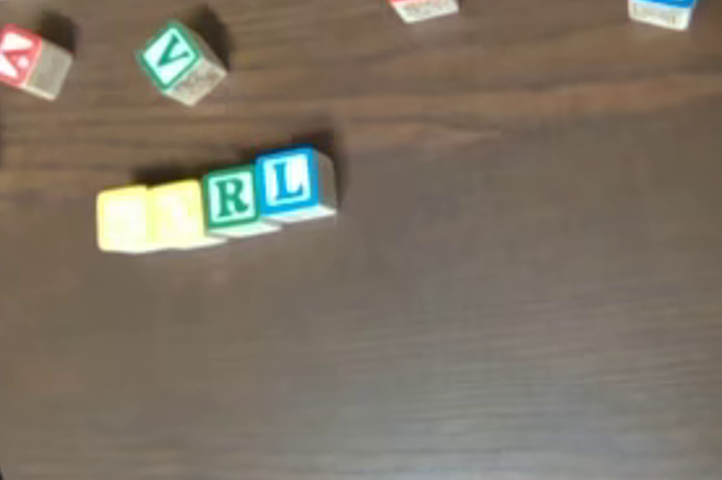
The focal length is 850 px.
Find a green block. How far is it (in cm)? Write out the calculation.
Pixel: (235, 220)
Endpoints: (233, 168), (242, 235)
Size in the image = sqrt((242 - 233)^2 + (235 - 168)^2) = 68 px
True size ≈ 3.4 cm
Distance = focal length * true size / size in the image = 850 * 3.4 / 68 = 42.5 cm
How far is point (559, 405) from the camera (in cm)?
39.6
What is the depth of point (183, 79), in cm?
44.4
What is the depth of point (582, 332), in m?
0.399
